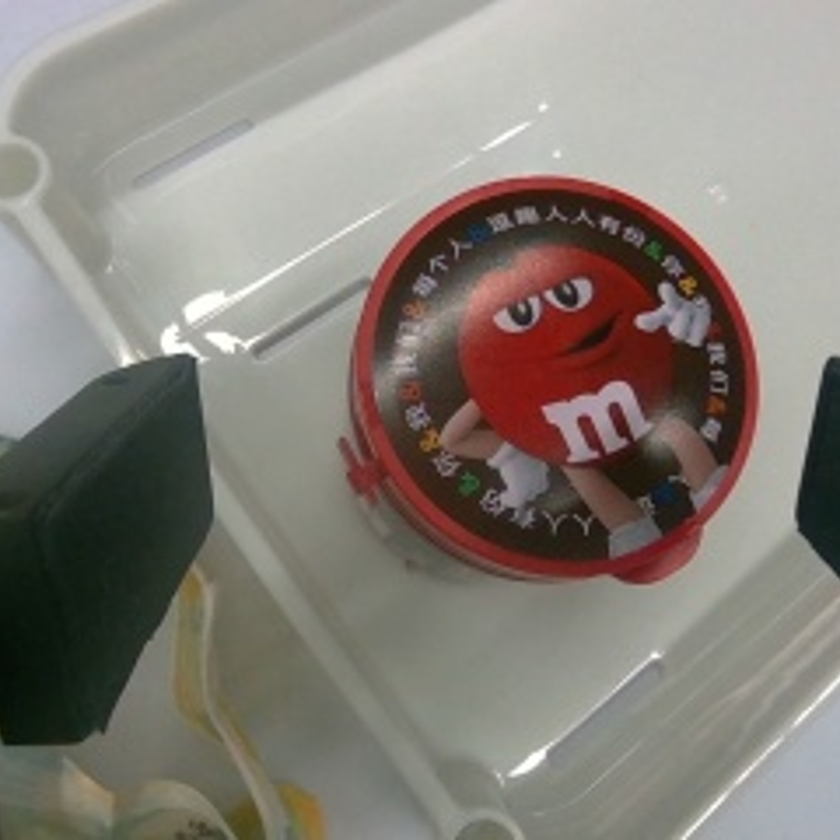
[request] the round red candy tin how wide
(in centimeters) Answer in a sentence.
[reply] Width-wise, the round red candy tin comes in at 6.2 cm.
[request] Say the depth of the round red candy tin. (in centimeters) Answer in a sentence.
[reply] The camera sees the round red candy tin at a depth of 11.4 cm.
